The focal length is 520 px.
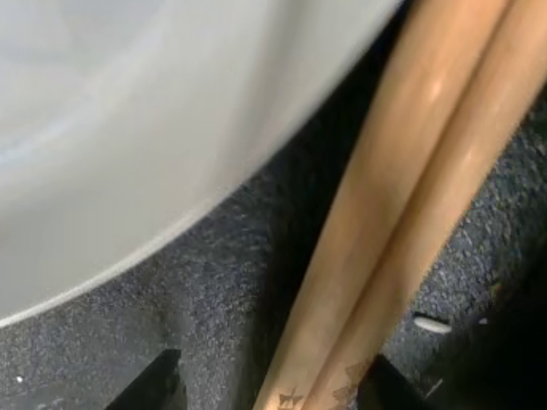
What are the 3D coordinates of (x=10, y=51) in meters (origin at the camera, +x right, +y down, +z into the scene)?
(-0.035, -0.020, 0.066)

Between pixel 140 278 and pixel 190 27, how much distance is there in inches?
1.82

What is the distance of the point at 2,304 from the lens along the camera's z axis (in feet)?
0.216

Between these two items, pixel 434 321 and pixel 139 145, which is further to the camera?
pixel 434 321

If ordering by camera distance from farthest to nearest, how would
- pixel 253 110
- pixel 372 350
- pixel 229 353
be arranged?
pixel 229 353 > pixel 372 350 > pixel 253 110

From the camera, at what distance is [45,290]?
64 mm

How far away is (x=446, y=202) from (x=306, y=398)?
44 mm

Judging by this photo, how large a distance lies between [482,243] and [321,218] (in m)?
0.027

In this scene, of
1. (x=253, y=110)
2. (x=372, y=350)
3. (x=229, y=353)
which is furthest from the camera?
(x=229, y=353)

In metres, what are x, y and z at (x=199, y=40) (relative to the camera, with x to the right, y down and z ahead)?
(-0.009, -0.020, 0.063)

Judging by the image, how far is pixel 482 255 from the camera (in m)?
0.087

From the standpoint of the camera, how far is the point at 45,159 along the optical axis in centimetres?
7.4

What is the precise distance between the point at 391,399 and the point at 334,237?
25mm

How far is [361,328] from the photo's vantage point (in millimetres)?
78

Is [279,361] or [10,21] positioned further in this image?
[279,361]

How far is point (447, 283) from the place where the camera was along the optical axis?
3.58 inches

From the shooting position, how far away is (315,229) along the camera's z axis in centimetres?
8.5

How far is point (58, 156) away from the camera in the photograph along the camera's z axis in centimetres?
7.3

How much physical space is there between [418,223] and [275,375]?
0.038m

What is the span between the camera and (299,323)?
0.079 m

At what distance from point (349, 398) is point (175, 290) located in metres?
0.036

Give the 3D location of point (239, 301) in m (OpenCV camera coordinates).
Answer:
(-0.006, 0.017, 0.094)
